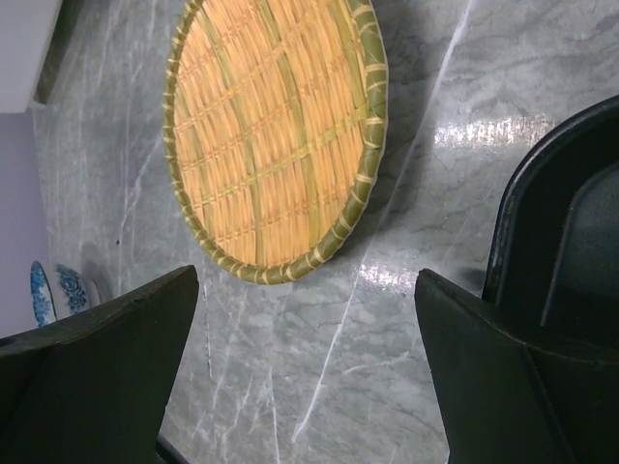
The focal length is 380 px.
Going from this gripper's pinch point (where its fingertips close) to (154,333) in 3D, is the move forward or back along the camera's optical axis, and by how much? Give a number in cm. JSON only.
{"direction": "back", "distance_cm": 3.7}

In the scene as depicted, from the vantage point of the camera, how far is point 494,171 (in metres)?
0.142

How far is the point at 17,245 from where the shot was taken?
2.070ft

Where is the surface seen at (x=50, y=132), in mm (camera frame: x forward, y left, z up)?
(542, 384, 140)

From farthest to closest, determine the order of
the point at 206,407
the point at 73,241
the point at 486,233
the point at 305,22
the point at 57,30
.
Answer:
the point at 73,241, the point at 57,30, the point at 206,407, the point at 305,22, the point at 486,233

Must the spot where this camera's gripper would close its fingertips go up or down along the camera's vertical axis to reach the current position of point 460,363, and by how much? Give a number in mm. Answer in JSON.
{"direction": "down", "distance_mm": 18}

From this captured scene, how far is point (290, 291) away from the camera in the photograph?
229 mm

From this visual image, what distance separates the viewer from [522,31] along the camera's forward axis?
0.130m

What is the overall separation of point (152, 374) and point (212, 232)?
141mm

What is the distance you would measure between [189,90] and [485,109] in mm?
186

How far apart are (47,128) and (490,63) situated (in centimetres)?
62.2

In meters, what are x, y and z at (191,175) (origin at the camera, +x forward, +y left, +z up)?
(0.257, 0.084, 0.037)

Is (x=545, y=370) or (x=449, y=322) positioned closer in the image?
(x=545, y=370)

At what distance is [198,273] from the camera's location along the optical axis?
11.88 inches

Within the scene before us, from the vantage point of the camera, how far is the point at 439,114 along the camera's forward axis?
15.4 centimetres

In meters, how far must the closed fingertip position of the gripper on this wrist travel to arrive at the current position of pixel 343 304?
0.059

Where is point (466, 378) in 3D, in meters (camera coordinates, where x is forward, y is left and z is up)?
(0.098, -0.039, -0.038)

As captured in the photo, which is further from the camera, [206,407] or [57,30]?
[57,30]

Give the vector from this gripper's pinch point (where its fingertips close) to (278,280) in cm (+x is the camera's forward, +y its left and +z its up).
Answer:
(4.9, 1.5, -0.8)

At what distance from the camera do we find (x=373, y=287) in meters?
0.187

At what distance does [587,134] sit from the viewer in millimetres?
103

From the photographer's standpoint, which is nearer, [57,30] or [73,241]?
[57,30]

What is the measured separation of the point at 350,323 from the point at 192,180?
0.142 metres

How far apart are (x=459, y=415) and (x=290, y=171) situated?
0.138m

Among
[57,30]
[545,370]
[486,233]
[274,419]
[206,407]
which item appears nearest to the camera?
[545,370]

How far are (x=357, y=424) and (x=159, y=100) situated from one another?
28.2 cm

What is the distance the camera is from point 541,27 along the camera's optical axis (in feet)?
0.414
